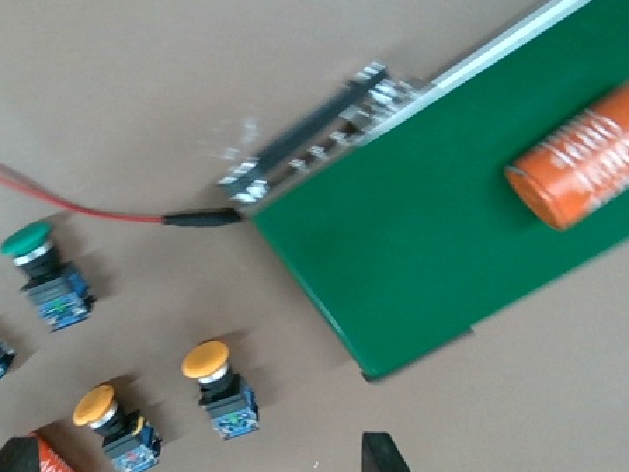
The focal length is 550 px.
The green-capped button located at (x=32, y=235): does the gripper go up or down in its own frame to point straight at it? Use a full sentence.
For pointing at the green-capped button located at (x=32, y=235), the required vertical shift in gripper coordinates is up.
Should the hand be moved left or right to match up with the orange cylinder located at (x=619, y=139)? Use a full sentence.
To line up with the orange cylinder located at (x=619, y=139), the gripper must shift right.
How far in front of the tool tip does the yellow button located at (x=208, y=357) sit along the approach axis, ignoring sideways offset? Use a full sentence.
For the fingertips to be even with the yellow button located at (x=208, y=357), the arm must advance 26.0 centimeters.
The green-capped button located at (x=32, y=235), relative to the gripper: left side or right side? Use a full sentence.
To bring the tool in line with the green-capped button located at (x=32, y=235), nudge it left.
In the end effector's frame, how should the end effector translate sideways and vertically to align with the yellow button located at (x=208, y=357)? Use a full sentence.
Aligning the claw with the yellow button located at (x=208, y=357) in gripper coordinates takes 1.4 centimeters to the left and 5.2 centimeters down.
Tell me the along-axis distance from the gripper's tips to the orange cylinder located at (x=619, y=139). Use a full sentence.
Along the tool axis, the orange cylinder located at (x=619, y=139) sits beyond the tool tip by 13.9 centimeters.
